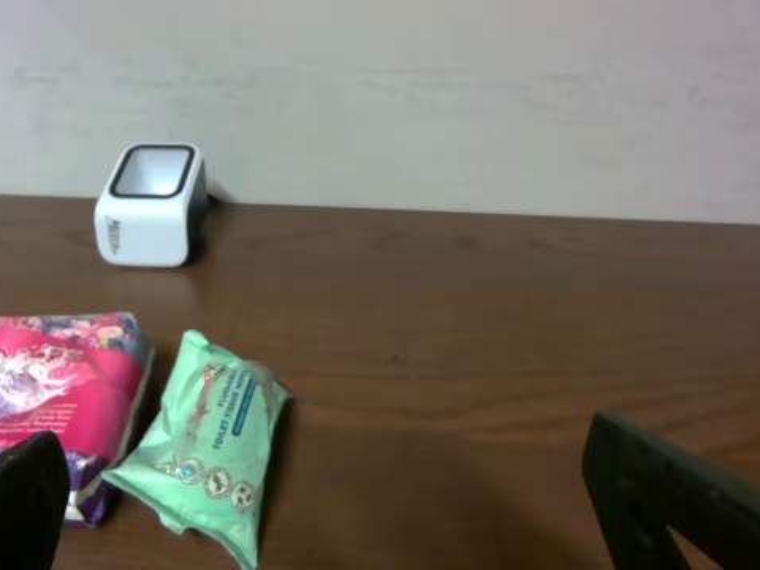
Suppose someone insists the packet at (193, 469) is not closer to the camera than the white box-shaped barcode scanner. Are they wrong or right? Answer in JSON. -> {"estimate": "wrong"}
Would the packet at (193, 469) need a longer hook than the white box-shaped barcode scanner to pull it in to the camera? Answer in JSON. -> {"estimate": "no"}
If pixels are streamed from the bottom row upward, does the white box-shaped barcode scanner arrive before the packet at (193, 469)? Answer in JSON. -> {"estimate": "no"}
Holding the packet at (193, 469) still, which way must the gripper be shifted, right or left as the camera sees it, to end up at the packet at (193, 469)? Answer in JSON. -> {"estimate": "left"}
